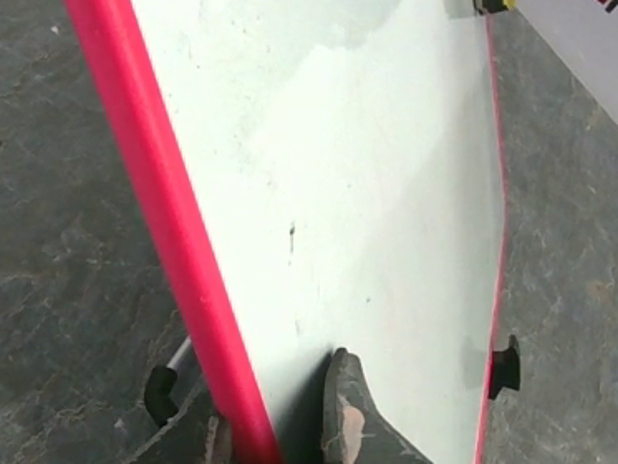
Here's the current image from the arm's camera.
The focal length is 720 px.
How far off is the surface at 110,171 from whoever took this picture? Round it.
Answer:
0.36 meters from the camera.
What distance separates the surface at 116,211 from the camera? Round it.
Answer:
The surface at 116,211 sits about 0.35 meters away.
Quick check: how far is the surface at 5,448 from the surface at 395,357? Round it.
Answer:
They're about 0.16 meters apart.
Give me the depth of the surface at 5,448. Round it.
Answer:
Around 0.26 meters.
